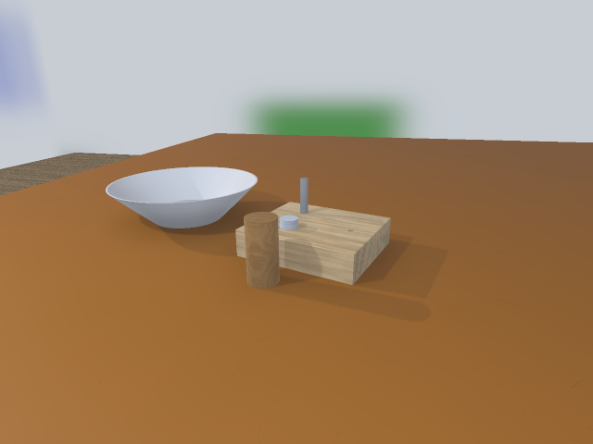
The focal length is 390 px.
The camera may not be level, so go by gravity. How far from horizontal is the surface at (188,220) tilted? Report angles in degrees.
approx. 44 deg
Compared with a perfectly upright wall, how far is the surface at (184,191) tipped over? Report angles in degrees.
approx. 46 deg
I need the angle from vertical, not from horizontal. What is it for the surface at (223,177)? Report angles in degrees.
approx. 46 deg
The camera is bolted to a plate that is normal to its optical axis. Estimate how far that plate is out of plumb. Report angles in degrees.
approx. 20 deg
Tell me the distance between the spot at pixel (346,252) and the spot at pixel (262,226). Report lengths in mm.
approx. 67 millimetres
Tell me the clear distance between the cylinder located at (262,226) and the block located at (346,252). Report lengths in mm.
approx. 14 millimetres
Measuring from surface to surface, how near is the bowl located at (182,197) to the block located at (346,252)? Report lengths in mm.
approx. 38 millimetres
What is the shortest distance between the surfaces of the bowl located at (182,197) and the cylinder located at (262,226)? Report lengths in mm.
approx. 90 millimetres
